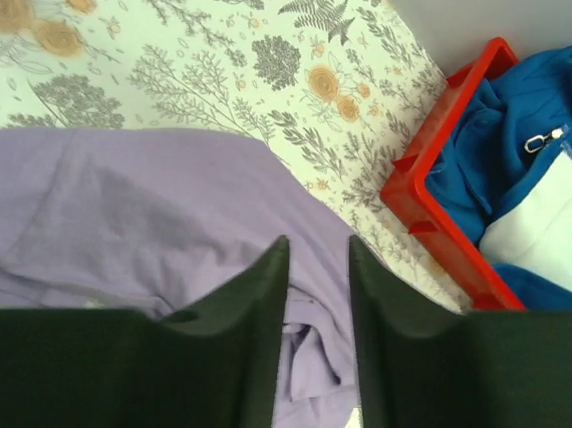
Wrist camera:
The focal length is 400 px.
Question: Hit the blue jacket at pixel (536, 172) sideways toward the farthest side edge of the frame. Which way is that, left or right?
[1] right
[2] left
Answer: [2]

Question: If the red tray at pixel (406, 196) were nudged toward the picture's centre line, which way would it travel, left or right?
[1] left
[2] right
Answer: [1]

